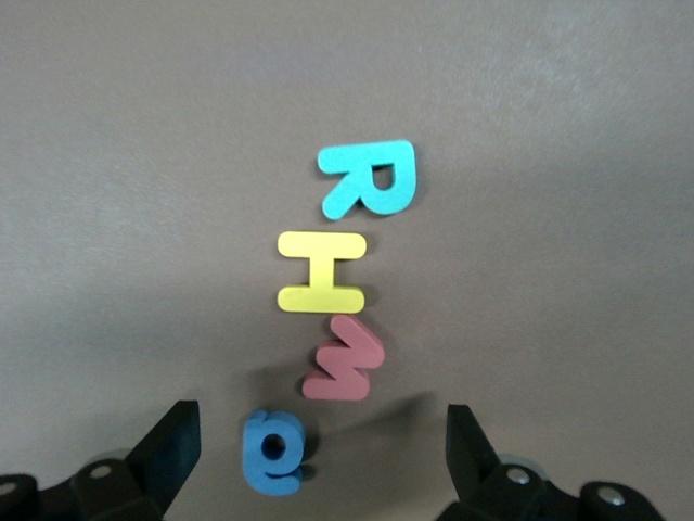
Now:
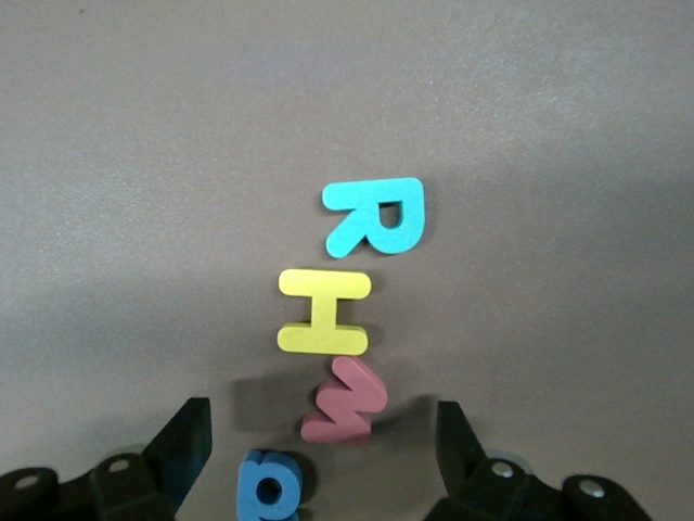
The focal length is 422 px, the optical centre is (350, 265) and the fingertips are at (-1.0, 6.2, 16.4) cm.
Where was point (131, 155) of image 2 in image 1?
[132, 125]
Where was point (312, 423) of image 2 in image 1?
[313, 380]
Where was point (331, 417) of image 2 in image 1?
[331, 373]
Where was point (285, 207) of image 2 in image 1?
[283, 174]
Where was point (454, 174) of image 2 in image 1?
[444, 137]
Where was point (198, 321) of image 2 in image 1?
[202, 286]
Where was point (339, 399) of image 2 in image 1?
[339, 357]
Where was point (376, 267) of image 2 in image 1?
[371, 229]
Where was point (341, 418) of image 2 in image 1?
[340, 374]
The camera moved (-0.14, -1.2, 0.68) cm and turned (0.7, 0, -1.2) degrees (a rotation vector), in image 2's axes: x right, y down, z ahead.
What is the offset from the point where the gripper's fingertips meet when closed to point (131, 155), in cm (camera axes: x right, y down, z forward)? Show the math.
Same point in image 1: (132, 125)
Lens distortion: small
With the camera's turn undone = (132, 125) rotated by (-0.7, 0, 1.2) degrees = (136, 126)
Disparity in y = 126 - 155 = -29 px
Pixels from centre = 126 - 265 = -139 px
Depth = (focal length * move down - pixels from centre * move ahead) / disparity = (422 * (-1.2) - (-139) * 0.68) / (-29) = (-506.4 - (-94.52)) / (-29) = -411.88 / (-29) = 14.2 cm
Right of the camera = (x - centre x) * depth / focal length = (131 - 350) * 14.2 / 422 = -7.4 cm
Down from the camera = (y - centre y) * depth / focal length = (155 - 265) * 14.2 / 422 = -3.7 cm
Offset = (right, down, depth) - fingertips = (-7.4, -3.7, 14.2) - (-1.0, 6.2, 16.4) = (-6.4, -9.9, -2.2) cm
Would the fingertips close on that exact spot? no
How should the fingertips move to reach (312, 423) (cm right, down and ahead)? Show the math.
Same point in image 1: (313, 380)
Lens distortion: small
With the camera's turn undone = (313, 380) rotated by (-0.7, 0, 1.2) degrees = (310, 385)
Disparity in y = 385 - 423 = -38 px
Pixels from centre = 385 - 265 = 120 px
Depth = (focal length * move down - pixels from centre * move ahead) / disparity = (422 * (-1.2) - 120 * 0.68) / (-38) = (-506.4 - 81.6) / (-38) = -588 / (-38) = 15.5 cm
Right of the camera = (x - centre x) * depth / focal length = (312 - 350) * 15.5 / 422 = -1.4 cm
Down from the camera = (y - centre y) * depth / focal length = (423 - 265) * 15.5 / 422 = 5.8 cm
Offset = (right, down, depth) - fingertips = (-1.4, 5.8, 15.5) - (-1.0, 6.2, 16.4) = (-0.4, -0.4, -0.9) cm
Would the fingertips close on that exact spot? yes
